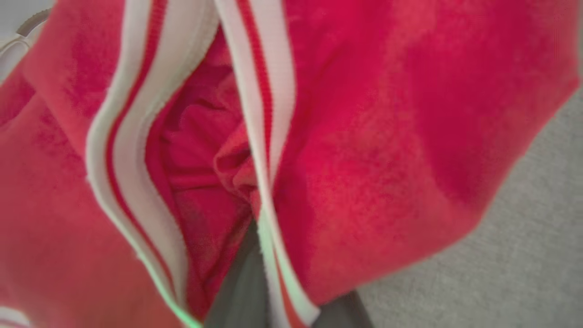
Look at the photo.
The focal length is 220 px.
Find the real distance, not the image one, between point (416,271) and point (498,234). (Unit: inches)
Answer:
About 1.4 in apart.
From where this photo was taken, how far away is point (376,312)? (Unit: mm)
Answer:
Its depth is about 87 mm.
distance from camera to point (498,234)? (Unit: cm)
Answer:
Looks like 8.7 cm.
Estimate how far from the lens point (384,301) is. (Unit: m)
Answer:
About 0.087 m from the camera.
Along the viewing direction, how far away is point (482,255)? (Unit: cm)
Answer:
It's 8.6 cm away.
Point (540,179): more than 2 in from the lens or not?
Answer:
Yes.
